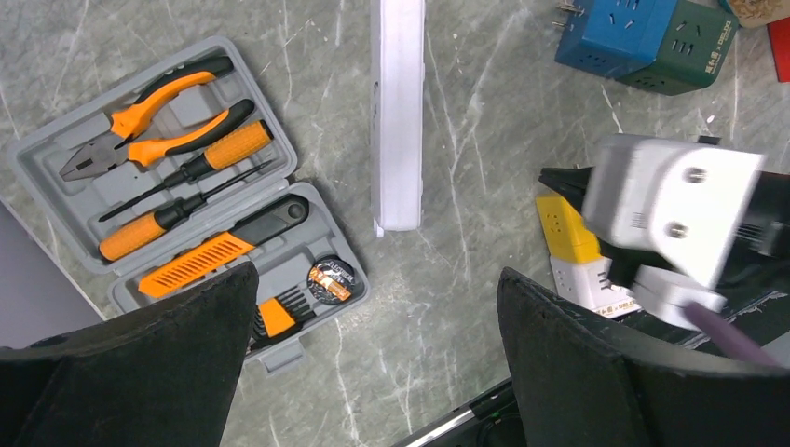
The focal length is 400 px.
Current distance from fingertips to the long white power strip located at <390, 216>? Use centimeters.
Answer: 14.6
